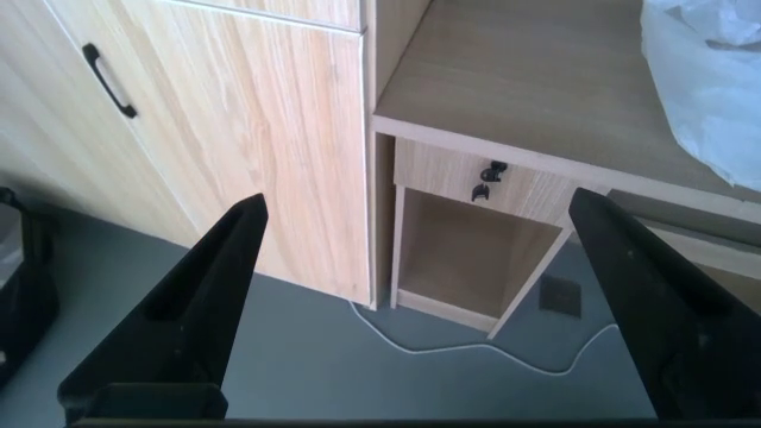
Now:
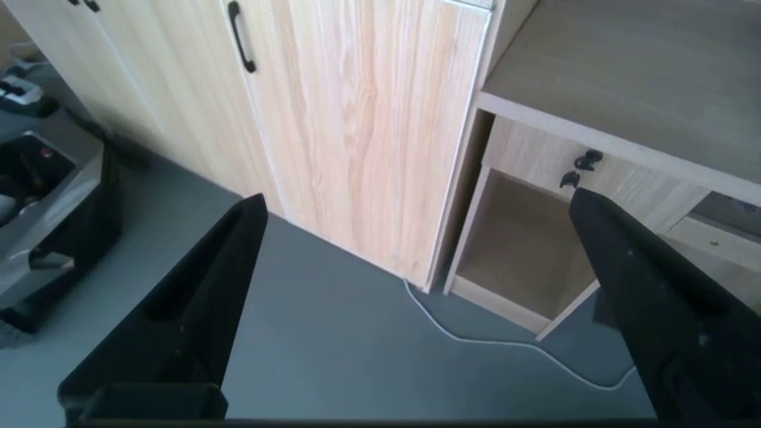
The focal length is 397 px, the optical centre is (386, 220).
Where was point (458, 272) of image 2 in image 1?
[400, 286]
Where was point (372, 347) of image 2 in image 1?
[325, 377]
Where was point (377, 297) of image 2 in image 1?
[324, 323]
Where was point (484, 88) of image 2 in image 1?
[377, 111]
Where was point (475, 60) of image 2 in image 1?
[358, 84]
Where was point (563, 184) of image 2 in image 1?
[474, 197]
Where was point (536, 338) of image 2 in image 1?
[488, 336]
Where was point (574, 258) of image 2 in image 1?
[512, 252]
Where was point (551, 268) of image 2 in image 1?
[491, 265]
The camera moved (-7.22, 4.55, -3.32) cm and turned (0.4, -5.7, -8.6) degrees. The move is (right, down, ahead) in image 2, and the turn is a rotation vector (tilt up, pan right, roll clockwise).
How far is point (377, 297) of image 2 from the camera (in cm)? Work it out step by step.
In image 1: (324, 323)
Lens distortion: small
Without the rotation = (324, 323) rotated by (-0.4, 5.7, 8.6) degrees = (349, 317)
Shift in x = 349 - 377 = -28 px
Pixels from centre = 349 - 386 = -37 px
Depth = (focal length * move right - pixels from centre * move ahead) / shift = (397 * (-7.22) - (-37) * (-3.32)) / (-28) = (-2866.34 - 122.84) / (-28) = -2989.18 / (-28) = 106.8 cm
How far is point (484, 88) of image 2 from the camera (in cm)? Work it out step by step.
In image 1: (377, 111)
Lens distortion: small
Without the rotation = (377, 111) rotated by (-0.4, 5.7, 8.6) degrees = (433, 116)
Shift in x = 433 - 484 = -51 px
Pixels from centre = 433 - 386 = 47 px
Depth = (focal length * move right - pixels from centre * move ahead) / shift = (397 * (-7.22) - 47 * (-3.32)) / (-51) = (-2866.34 - (-156.04)) / (-51) = -2710.3 / (-51) = 53.1 cm
